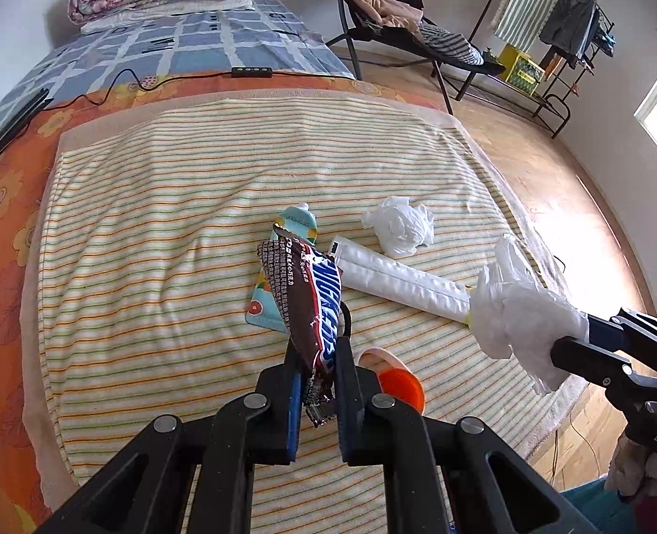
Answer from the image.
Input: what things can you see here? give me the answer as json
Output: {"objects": ["brown snack wrapper", "light blue carton", "long white packet", "crumpled white plastic bags", "orange cup", "striped cloth", "bed", "black chair", "clothes rack", "black grippers"]}
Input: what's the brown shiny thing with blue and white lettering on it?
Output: a snack wrapper
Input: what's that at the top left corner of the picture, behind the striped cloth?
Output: it's a bed with a blue and white checked sheet.
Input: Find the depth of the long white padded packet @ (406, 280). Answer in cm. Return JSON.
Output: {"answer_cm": 23.7}
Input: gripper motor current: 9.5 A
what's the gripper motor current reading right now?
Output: the gripper motor current is 9.5 A.
